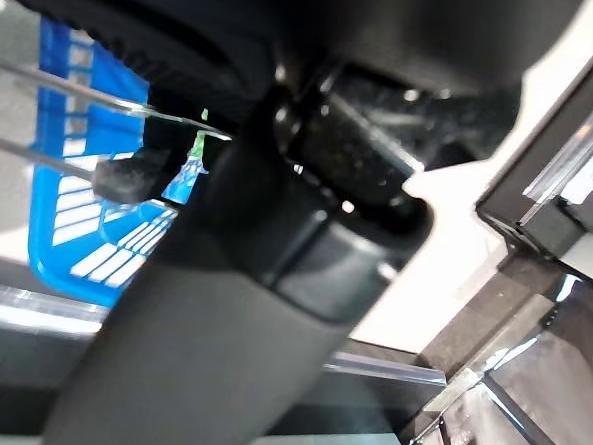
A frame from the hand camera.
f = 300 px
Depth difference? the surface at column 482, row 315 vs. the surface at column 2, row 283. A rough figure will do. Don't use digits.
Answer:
Fifty-nine centimetres.
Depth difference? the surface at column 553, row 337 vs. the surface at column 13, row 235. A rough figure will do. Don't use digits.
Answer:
Fifty-seven centimetres.
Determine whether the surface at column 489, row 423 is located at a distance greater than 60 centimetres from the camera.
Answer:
Yes.
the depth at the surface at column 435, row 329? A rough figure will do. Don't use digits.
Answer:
One hundred fifteen centimetres.
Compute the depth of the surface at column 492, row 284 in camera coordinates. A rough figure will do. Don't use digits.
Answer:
One hundred nine centimetres.
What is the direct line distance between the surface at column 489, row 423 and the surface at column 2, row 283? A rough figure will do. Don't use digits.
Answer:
One hundred forty-nine centimetres.
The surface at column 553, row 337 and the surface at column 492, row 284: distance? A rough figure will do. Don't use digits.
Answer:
Thirty centimetres.
